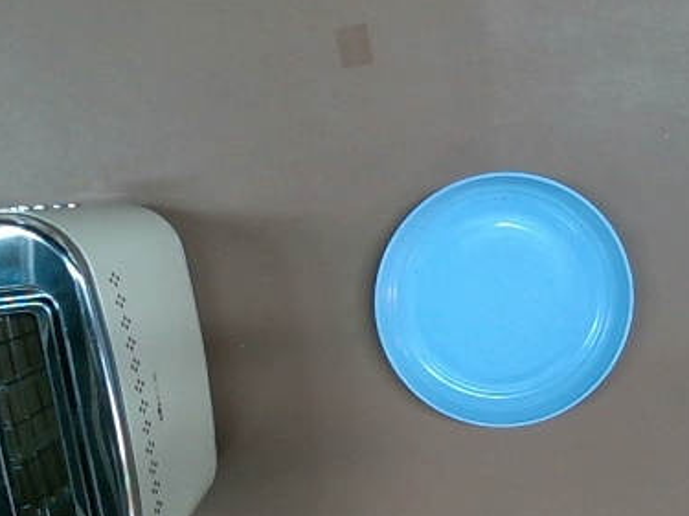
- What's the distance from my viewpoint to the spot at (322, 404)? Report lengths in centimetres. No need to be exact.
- Approx. 58 centimetres
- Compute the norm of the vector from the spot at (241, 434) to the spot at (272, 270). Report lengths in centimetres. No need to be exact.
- Approx. 14 centimetres
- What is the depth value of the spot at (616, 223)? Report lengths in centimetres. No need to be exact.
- Approx. 55 centimetres
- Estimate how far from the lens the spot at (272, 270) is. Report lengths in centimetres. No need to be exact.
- Approx. 57 centimetres
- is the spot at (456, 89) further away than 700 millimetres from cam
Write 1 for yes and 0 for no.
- 0
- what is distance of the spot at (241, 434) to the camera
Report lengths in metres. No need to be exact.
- Approx. 0.59 metres
